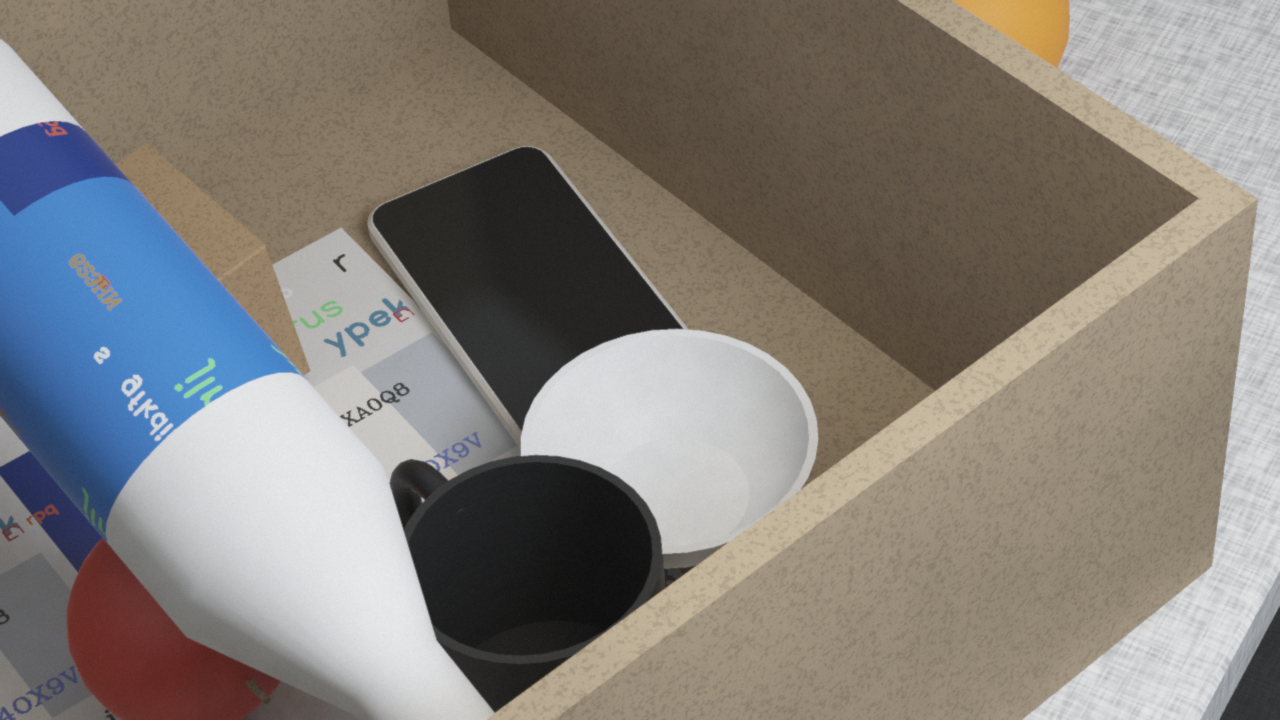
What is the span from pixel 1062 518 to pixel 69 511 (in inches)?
13.85

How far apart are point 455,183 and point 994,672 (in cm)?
31.3

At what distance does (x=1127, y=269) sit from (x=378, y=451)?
0.306m

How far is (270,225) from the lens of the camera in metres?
1.134

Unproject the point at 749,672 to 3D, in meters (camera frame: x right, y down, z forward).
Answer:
(0.030, 0.085, 0.823)

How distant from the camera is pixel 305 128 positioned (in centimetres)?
116.9

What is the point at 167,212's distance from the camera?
40.95 inches

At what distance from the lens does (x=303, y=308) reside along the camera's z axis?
3.620ft

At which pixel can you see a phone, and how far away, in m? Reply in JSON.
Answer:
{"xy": [515, 274], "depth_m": 1.097}

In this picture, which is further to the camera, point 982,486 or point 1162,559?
point 1162,559

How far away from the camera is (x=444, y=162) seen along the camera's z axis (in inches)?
45.34

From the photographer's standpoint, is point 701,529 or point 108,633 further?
point 701,529

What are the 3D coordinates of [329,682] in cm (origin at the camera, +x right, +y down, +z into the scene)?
(-8.9, 9.2, 86.3)

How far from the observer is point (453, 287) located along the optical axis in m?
1.095

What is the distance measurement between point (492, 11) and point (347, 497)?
1.143 feet

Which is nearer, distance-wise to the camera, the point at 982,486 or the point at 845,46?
the point at 982,486

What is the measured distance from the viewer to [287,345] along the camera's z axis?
3.480ft

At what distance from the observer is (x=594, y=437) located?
1032 millimetres
